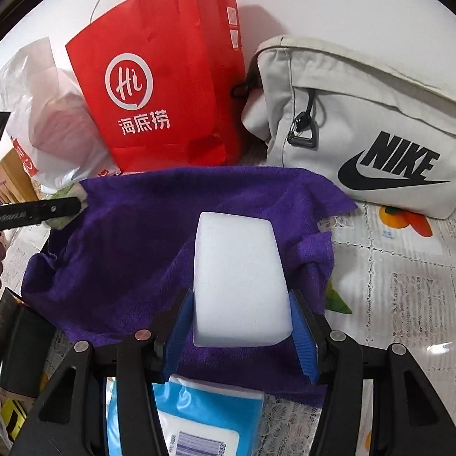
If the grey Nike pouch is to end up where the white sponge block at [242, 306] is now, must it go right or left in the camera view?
Left.
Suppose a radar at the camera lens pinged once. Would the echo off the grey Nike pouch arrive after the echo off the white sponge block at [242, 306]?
Yes.
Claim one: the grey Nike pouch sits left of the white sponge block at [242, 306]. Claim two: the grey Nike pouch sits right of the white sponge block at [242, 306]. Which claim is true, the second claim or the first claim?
The second claim.
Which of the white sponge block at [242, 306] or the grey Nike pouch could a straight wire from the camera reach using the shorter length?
The white sponge block.
